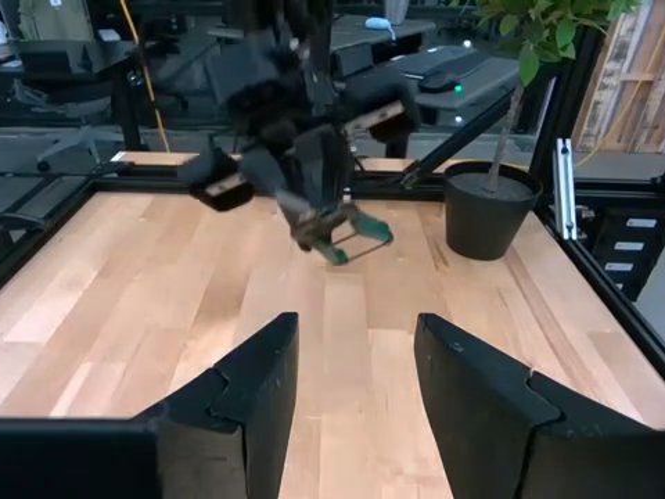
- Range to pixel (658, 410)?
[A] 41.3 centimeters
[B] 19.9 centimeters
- A
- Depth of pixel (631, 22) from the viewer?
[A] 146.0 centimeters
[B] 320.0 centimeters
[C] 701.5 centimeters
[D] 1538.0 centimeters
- B
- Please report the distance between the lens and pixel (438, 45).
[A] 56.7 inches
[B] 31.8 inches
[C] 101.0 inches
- A
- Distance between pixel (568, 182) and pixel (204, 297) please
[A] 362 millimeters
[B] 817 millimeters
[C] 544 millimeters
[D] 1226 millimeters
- C
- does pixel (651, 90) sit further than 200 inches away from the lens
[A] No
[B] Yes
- A
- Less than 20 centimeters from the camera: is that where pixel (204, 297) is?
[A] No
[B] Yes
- A
